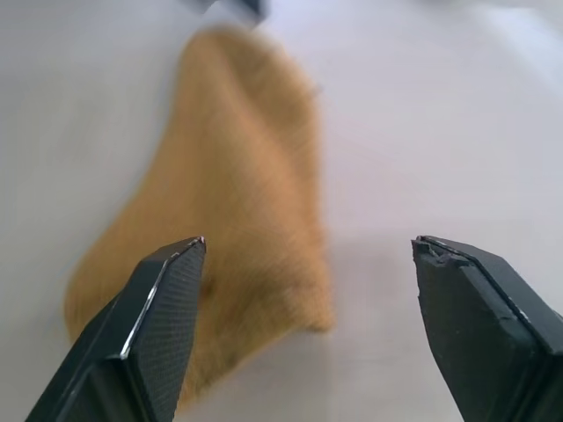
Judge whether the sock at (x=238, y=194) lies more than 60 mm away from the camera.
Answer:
yes
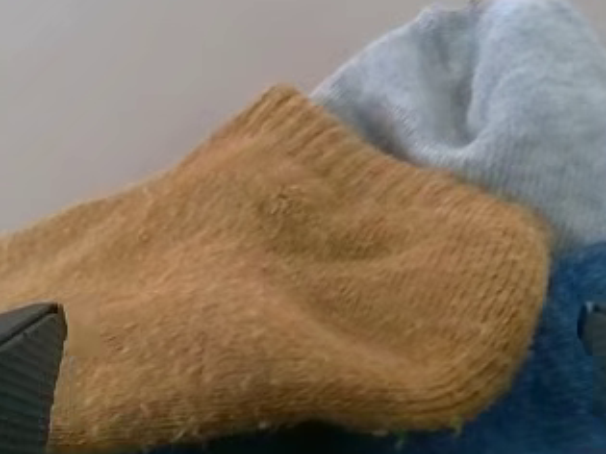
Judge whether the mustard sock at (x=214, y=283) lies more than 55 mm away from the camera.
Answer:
yes
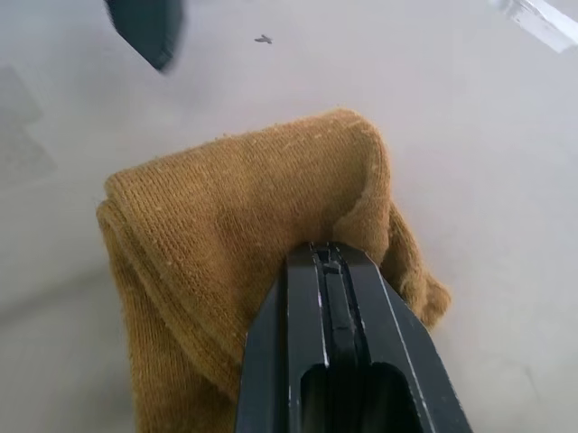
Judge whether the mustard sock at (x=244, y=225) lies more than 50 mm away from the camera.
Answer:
yes
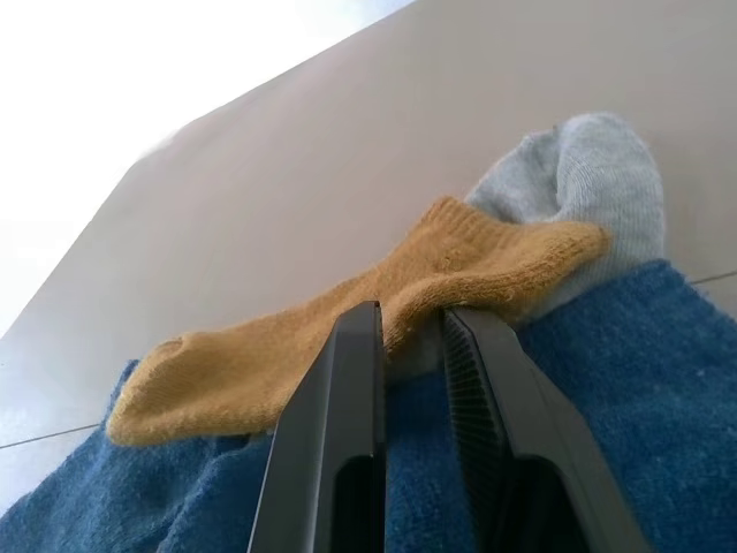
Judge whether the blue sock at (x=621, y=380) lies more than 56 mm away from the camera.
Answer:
yes
